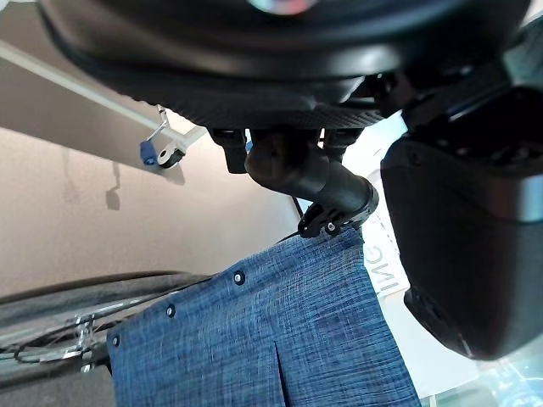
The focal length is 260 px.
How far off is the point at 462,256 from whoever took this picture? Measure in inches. About 2.7 in
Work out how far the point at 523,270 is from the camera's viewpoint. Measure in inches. About 2.4 in
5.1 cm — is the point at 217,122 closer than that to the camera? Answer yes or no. No
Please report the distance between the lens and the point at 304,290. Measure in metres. About 0.231 m
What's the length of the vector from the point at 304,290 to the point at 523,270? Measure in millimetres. About 184 mm
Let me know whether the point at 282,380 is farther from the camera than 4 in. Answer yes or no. Yes
